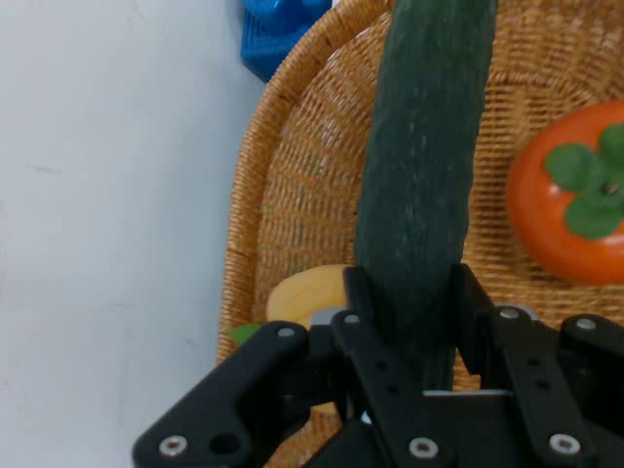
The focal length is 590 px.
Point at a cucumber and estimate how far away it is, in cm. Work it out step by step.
Location: (424, 166)
Endpoints: (363, 182), (468, 195)
Span in the image = √((468 - 363)² + (195 - 182)²) = 106 px
Physical span ≈ 3.3 cm
Depth = focal length × physical span / span in the image = 590 × 3.3 / 106 = 18.4 cm
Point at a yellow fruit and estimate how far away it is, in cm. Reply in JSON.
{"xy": [307, 295], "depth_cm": 29.3}
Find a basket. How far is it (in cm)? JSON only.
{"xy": [292, 195], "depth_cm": 34.7}
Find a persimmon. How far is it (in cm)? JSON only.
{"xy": [570, 205], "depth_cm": 25.2}
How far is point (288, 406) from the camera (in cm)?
14.2
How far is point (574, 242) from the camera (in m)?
0.25
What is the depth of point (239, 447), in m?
0.10
